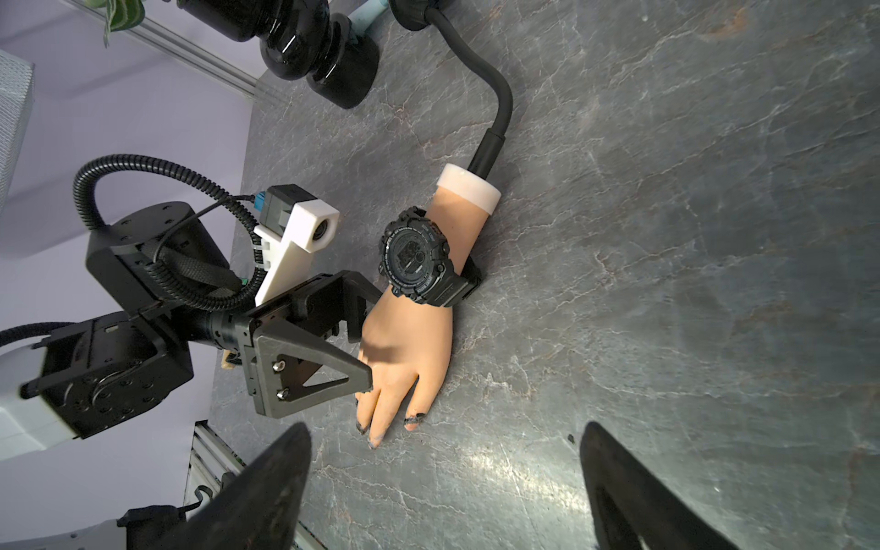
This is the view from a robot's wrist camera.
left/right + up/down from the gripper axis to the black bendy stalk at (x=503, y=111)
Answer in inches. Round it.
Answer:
Go 2 inches right and 3 inches up.
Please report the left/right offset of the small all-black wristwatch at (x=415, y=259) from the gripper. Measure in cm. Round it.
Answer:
2 centimetres left.
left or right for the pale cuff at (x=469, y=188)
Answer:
Hmm, right.
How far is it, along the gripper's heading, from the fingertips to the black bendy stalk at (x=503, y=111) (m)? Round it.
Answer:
Roughly 0.20 metres.
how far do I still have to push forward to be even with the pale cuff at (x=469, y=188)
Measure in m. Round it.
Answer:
0.16 metres or so.
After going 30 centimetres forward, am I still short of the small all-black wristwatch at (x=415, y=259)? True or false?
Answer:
False.
